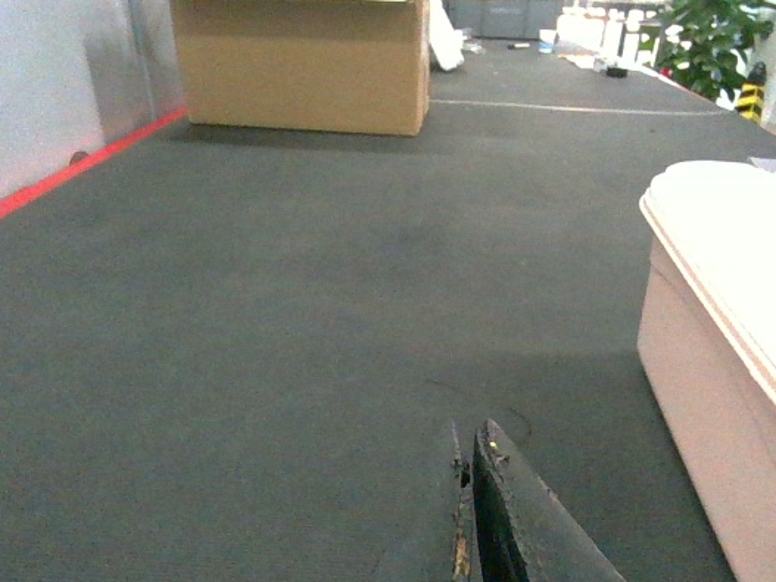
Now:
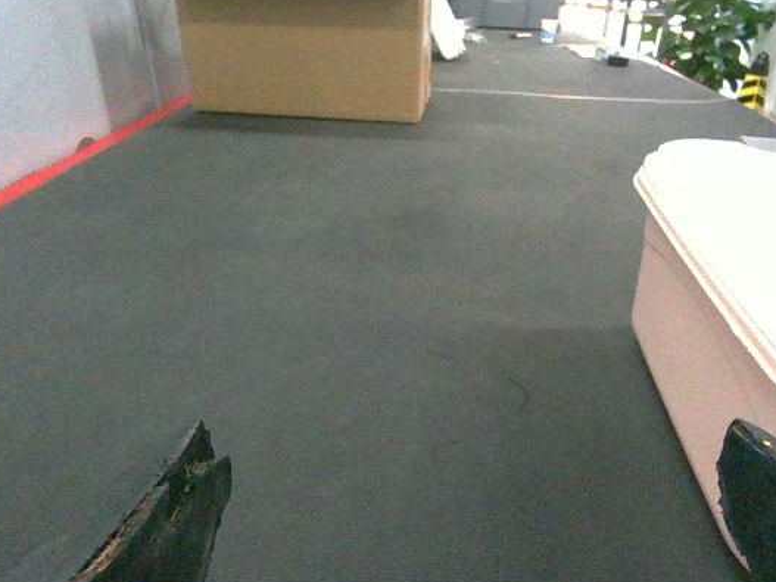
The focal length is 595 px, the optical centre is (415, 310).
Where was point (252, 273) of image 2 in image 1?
[245, 294]
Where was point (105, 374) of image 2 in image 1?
[90, 405]
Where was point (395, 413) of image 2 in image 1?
[392, 447]
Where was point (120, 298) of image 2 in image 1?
[108, 322]
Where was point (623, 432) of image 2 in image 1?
[630, 467]
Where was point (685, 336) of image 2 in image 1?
[696, 370]
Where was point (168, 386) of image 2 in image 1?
[156, 418]
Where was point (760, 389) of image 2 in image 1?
out of view
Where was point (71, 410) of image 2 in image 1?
[54, 444]
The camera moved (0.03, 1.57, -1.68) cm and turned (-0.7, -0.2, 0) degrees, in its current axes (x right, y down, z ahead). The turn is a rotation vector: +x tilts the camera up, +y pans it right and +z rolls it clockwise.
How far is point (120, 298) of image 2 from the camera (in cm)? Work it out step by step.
In image 1: (108, 322)
Lens distortion: small
Corrected for the turn = (108, 322) rotated by (0.7, 0.2, 0) degrees = (111, 315)
Shift in y = 315 − 298 = 17 px
Pixels from centre = 315 − 310 = 5 px
Depth = (focal length × move down − pixels from centre × move ahead) ÷ shift = (595 × 1.57 − 5 × (-1.68)) ÷ 17 = (934.15 − (-8.4)) ÷ 17 = 942.55 ÷ 17 = 55.4 cm
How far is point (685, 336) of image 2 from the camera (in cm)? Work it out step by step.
In image 1: (696, 370)
Lens distortion: small
Corrected for the turn = (696, 370) rotated by (0.7, 0.2, 0) degrees = (698, 363)
Shift in y = 363 − 336 = 27 px
Pixels from centre = 363 − 310 = 53 px
Depth = (focal length × move down − pixels from centre × move ahead) ÷ shift = (595 × 1.57 − 53 × (-1.68)) ÷ 27 = (934.15 − (-89.04)) ÷ 27 = 1023.19 ÷ 27 = 37.9 cm
